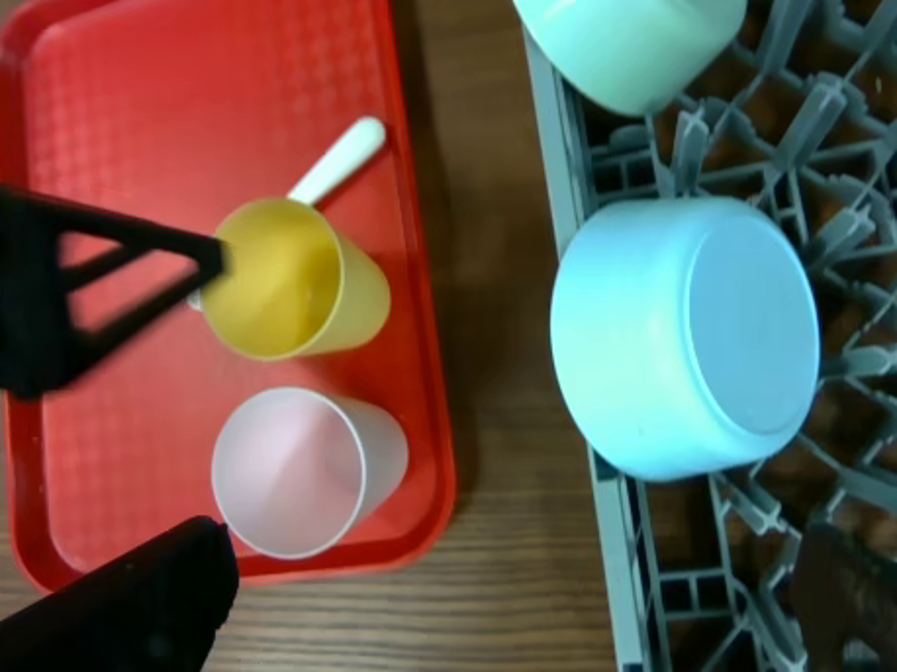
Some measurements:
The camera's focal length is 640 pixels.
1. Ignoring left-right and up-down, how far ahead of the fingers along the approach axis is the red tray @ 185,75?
37.7 cm along the approach axis.
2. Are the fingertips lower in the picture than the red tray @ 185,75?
Yes.
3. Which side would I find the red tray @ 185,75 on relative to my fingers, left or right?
Should be left.
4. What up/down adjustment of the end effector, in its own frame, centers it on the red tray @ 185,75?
You need 4.4 cm up.
